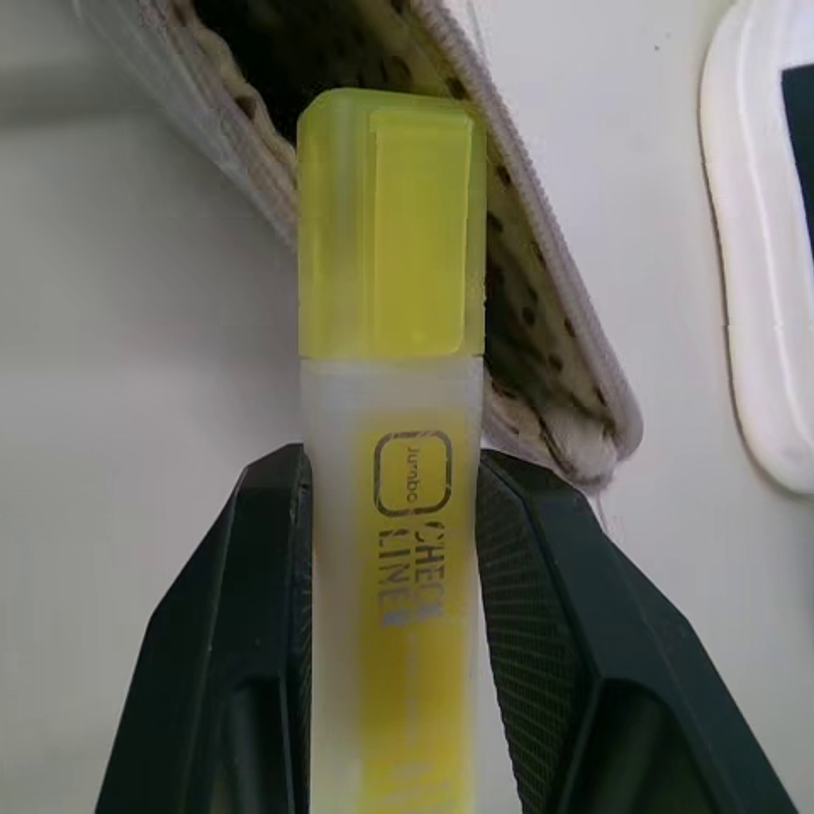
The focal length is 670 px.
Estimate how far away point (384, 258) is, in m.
0.087
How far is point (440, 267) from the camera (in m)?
0.089
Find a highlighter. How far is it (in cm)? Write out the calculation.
Position in the image: (392, 340)
Edges: (304, 451), (479, 451)
Span in the image = 479 − 304 = 175 px
True span ≈ 2.4 cm
Distance from the camera = focal length × true span ÷ span in the image = 670 × 2.4 ÷ 175 = 9.2 cm
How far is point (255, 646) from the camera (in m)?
0.061
